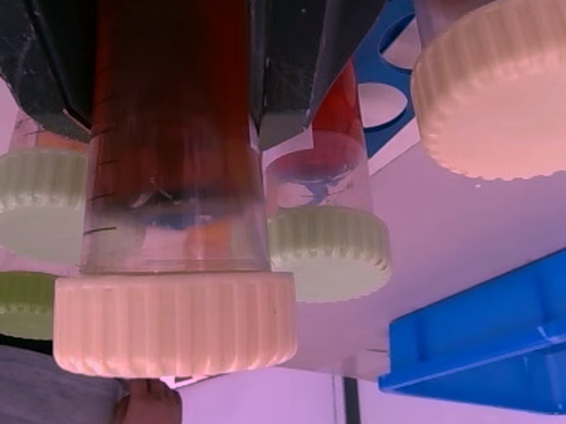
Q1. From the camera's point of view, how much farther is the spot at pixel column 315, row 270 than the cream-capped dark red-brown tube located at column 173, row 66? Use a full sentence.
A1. The depth of the spot at pixel column 315, row 270 minus the depth of the cream-capped dark red-brown tube located at column 173, row 66 comes out to 2.9 in.

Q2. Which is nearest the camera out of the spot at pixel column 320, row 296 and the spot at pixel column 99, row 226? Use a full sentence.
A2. For the spot at pixel column 320, row 296 versus the spot at pixel column 99, row 226, closer to the camera is the spot at pixel column 99, row 226.

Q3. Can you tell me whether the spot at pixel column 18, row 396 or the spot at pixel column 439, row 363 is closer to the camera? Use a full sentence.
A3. Of the spot at pixel column 18, row 396 and the spot at pixel column 439, row 363, the camera is closer to the spot at pixel column 439, row 363.

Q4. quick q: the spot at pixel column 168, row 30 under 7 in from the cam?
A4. Yep

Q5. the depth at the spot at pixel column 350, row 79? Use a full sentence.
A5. The range from the camera to the spot at pixel column 350, row 79 is 6.7 in.

